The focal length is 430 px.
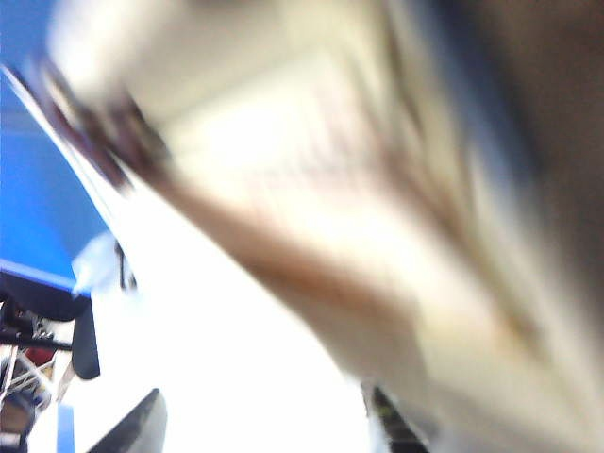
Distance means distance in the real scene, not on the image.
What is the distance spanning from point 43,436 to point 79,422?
0.144 feet

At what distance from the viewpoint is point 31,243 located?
0.573m

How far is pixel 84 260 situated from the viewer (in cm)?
54.7

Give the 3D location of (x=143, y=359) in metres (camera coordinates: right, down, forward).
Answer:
(-0.144, 0.118, 0.381)

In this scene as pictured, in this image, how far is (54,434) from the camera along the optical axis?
1.648 feet

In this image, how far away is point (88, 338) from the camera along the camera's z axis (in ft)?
5.044

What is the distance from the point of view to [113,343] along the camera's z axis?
45.8 centimetres

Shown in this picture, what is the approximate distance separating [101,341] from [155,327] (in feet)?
0.487

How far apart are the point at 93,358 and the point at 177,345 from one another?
127.1cm

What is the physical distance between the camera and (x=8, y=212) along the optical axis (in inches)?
21.62

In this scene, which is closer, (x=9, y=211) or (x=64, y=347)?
(x=9, y=211)

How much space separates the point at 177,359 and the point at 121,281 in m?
0.225

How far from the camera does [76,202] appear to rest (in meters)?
0.582

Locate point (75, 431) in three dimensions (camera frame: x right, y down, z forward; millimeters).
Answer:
(-279, 249, 519)

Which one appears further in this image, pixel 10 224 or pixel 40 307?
pixel 40 307

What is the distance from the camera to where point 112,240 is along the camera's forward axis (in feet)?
1.779

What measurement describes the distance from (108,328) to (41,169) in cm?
22.8

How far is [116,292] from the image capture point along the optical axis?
52.2 cm

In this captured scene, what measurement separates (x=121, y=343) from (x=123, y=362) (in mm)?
31

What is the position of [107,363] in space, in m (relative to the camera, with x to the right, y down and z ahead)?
(-0.208, 0.144, 0.448)

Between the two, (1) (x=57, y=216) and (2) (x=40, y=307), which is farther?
(2) (x=40, y=307)
